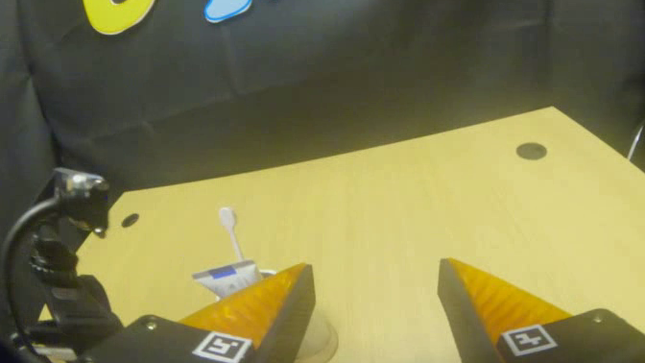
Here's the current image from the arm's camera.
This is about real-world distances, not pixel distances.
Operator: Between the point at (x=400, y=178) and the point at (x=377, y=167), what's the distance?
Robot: 6cm.
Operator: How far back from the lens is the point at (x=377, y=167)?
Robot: 55cm.
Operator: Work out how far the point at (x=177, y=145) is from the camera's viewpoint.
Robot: 70cm.
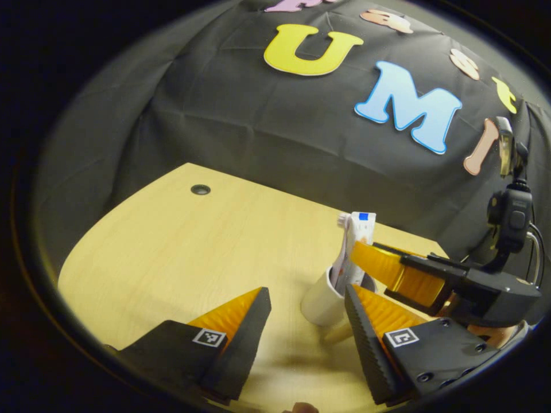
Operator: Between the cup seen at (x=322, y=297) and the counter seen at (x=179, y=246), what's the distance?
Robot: 28cm.
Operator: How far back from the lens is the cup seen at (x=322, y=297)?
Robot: 22cm.
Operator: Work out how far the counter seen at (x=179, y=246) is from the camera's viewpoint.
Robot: 32cm.
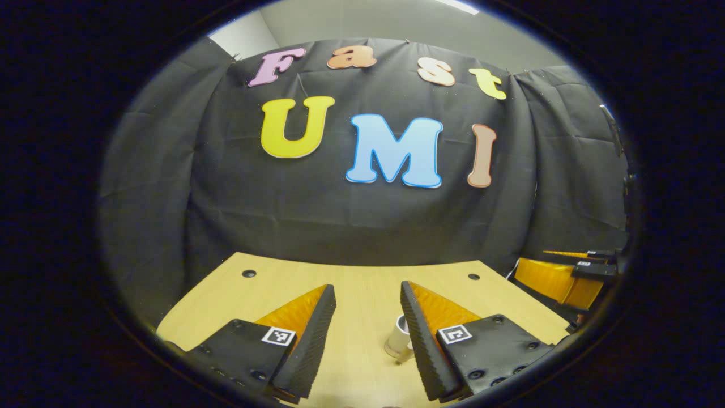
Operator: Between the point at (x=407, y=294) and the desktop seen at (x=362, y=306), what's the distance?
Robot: 36cm.
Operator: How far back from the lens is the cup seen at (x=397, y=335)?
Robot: 24cm.
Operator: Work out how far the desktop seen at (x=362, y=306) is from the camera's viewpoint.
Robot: 40cm.
